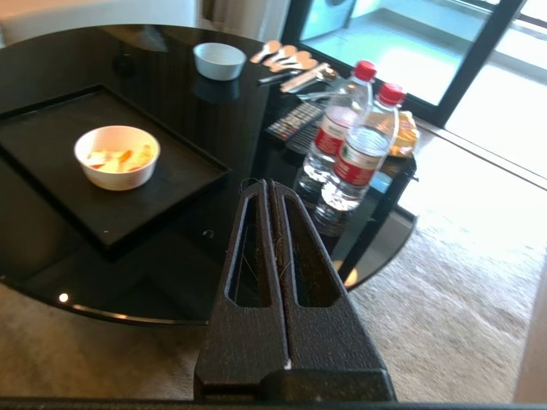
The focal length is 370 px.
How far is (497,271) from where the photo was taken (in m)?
1.273

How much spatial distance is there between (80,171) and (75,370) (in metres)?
0.464

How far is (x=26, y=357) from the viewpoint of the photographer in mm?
731

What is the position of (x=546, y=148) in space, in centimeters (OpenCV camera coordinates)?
(134.3, -28.0, 193.0)

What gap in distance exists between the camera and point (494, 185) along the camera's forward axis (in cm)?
164.3

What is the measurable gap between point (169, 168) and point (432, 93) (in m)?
1.714

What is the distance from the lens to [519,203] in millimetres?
1591

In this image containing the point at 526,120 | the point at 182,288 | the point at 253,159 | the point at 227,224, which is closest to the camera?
the point at 182,288

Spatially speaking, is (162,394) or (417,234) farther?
(417,234)

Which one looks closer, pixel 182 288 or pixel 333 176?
pixel 182 288

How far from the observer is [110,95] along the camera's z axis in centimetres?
70.8

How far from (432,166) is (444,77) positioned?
1.727ft

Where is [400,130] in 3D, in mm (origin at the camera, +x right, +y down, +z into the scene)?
(251, -148, 756)

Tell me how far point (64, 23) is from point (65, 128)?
0.725 metres

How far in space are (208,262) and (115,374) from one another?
463 mm

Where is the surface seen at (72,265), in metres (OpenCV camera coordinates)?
(-0.253, 0.076, 0.437)

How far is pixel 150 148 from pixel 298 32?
157.5 cm

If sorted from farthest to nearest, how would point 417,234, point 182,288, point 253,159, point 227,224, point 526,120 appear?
point 526,120, point 417,234, point 253,159, point 227,224, point 182,288

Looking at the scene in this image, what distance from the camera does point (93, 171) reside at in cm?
49.9

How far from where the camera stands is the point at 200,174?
60.0cm

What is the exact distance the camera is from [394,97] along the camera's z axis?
0.502m

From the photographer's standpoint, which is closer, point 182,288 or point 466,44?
point 182,288

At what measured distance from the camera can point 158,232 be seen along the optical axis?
1.651ft
